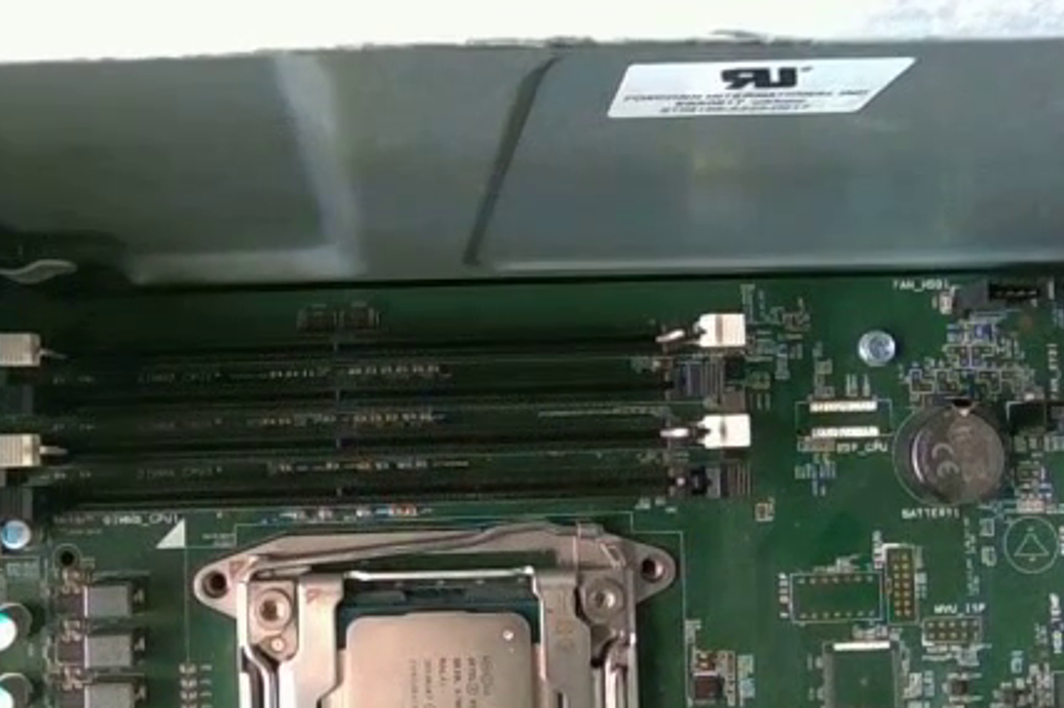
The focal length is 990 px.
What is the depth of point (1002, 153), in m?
0.137
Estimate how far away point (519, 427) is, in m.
0.212
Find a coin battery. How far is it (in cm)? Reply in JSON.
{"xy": [950, 452], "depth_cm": 21.0}
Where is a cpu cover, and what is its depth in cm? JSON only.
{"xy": [277, 699], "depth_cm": 20.6}
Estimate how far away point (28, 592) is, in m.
0.211
